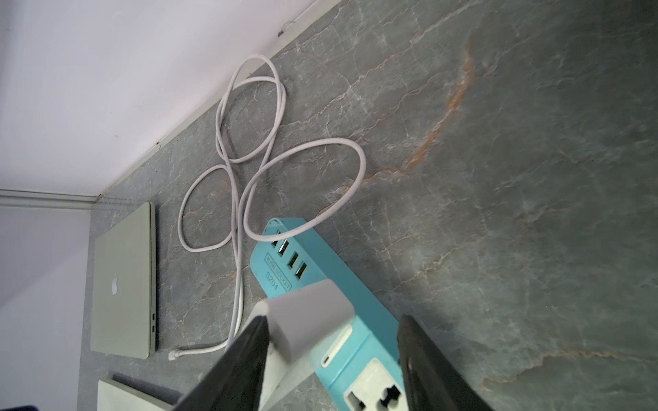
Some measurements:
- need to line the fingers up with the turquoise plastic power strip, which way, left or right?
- left
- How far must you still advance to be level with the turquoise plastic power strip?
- 0.063 metres
